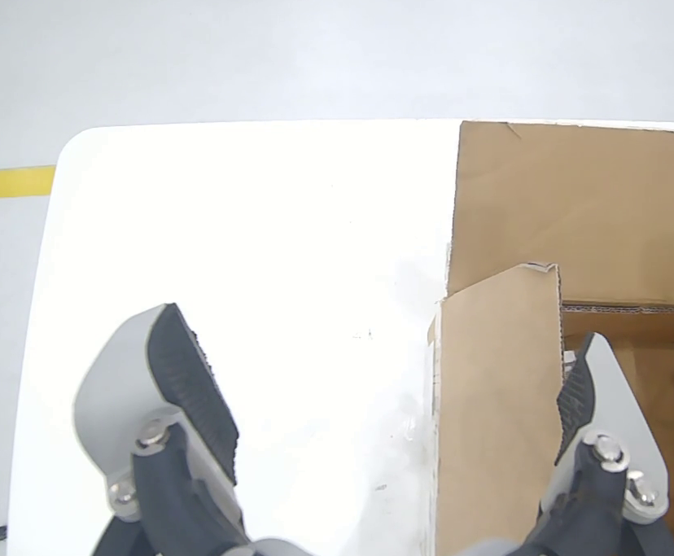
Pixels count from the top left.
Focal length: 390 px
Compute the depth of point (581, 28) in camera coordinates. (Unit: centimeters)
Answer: Somewhere near 123.5 cm.
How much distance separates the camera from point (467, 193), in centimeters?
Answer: It's 27.5 cm away.
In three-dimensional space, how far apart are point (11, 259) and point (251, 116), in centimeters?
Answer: The distance is about 86.2 cm.
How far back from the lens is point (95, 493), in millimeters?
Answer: Point (95, 493) sits about 439 mm away.
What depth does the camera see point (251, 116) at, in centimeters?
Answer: 128.0 cm or so.
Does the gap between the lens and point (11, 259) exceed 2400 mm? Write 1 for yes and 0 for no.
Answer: 0
